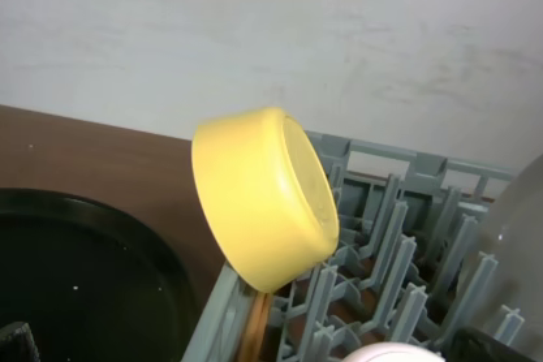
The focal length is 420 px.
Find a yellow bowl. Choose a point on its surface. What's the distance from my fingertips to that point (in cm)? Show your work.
Where the fingertips would meet: at (234, 346), depth ~ 9.5 cm
Yellow bowl: at (266, 199), depth ~ 20.3 cm
Ahead = object depth - fingertip depth = 20.3 - 9.5 = 10.8 cm
Right of the fingertips ~ 1.5 cm
Down from the fingertips ~ -3.1 cm
Distance = sqrt(ahead**2 + right**2 + down**2) = sqrt(10.8**2 + 1.5**2 + (-3.1)**2) = 11.3 cm
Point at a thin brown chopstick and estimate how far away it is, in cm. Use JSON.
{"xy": [245, 348], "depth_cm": 27.1}
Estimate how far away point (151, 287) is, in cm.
35.2
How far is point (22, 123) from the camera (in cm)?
63.9
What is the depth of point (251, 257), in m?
0.216
